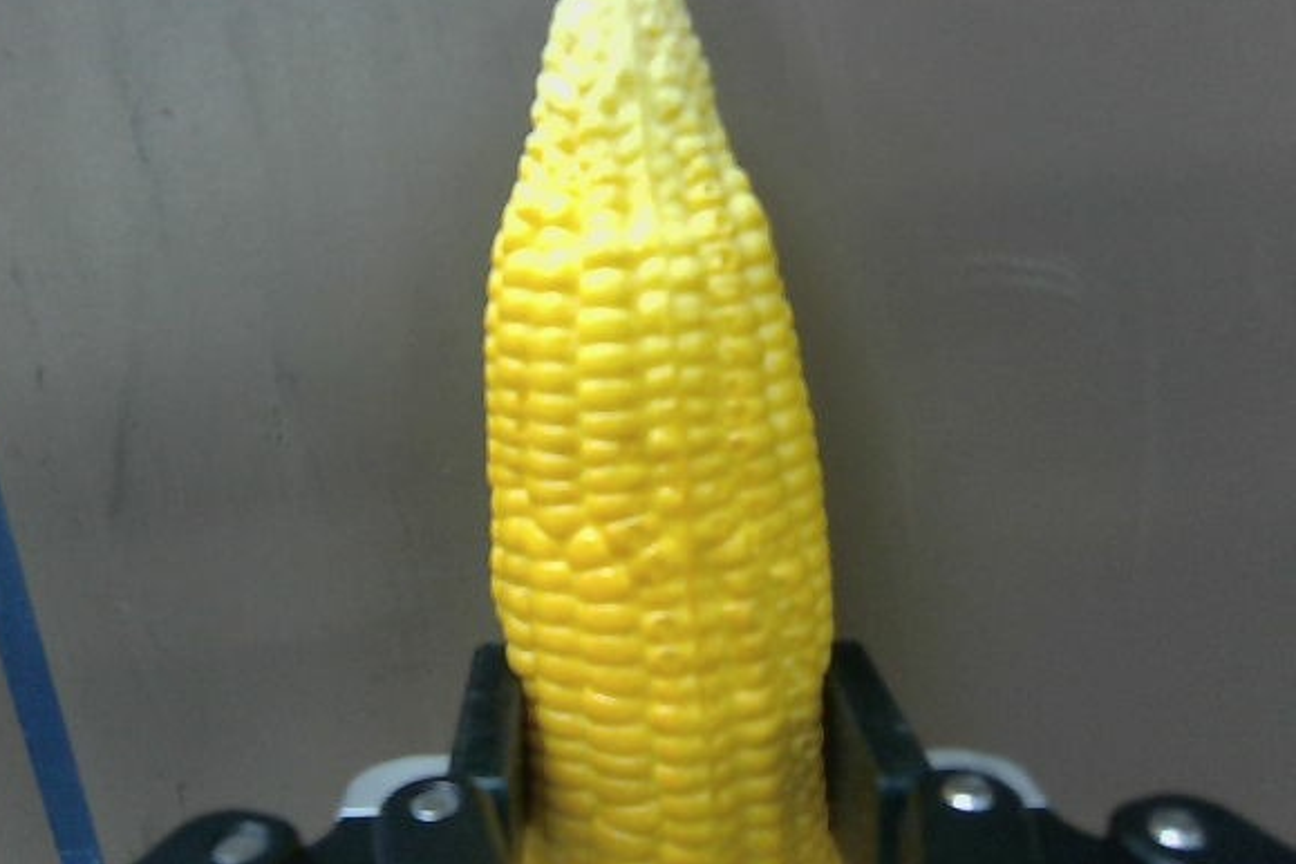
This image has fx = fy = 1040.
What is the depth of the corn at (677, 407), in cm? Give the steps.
Actual size ≈ 4.0 cm
Opposite edges: (488, 415), (806, 403)
Size in the image = √((806 - 488)² + (415 - 403)²) = 318 px
Depth = focal length × actual size / size in the image = 1040 × 4.0 / 318 = 13.1 cm
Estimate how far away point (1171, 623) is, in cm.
15.7
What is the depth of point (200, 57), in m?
0.16
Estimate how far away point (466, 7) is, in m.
0.16
